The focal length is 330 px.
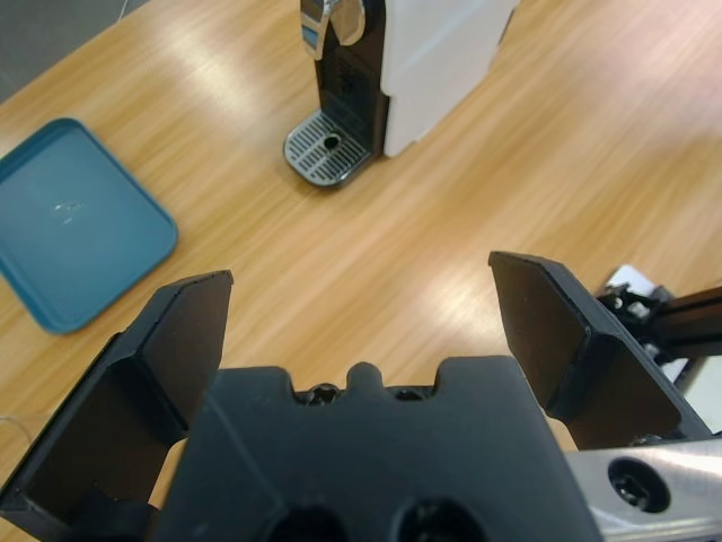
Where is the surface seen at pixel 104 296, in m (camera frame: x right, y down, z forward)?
(-0.280, 0.004, 0.353)

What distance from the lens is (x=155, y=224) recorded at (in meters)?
0.373

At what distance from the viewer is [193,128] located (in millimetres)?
404

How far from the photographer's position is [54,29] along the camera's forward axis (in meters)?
1.421

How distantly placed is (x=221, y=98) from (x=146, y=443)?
453 mm

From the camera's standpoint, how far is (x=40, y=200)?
377mm

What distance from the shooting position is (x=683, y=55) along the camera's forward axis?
0.455 metres

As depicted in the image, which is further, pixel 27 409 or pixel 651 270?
pixel 651 270

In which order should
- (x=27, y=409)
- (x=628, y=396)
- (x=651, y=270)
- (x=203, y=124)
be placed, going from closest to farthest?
1. (x=628, y=396)
2. (x=27, y=409)
3. (x=651, y=270)
4. (x=203, y=124)

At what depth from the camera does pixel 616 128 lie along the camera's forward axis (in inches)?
16.56

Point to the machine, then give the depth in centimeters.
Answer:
(395, 68), 27.1 centimeters

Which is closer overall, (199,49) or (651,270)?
(651,270)

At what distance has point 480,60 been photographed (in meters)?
0.375

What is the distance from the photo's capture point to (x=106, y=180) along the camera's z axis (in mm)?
384

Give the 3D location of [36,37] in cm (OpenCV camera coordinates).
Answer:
(-149.8, -115.2, 141.2)

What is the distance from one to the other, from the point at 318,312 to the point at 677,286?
0.403m

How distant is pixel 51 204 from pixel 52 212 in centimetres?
1.1

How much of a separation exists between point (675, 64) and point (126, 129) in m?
0.735
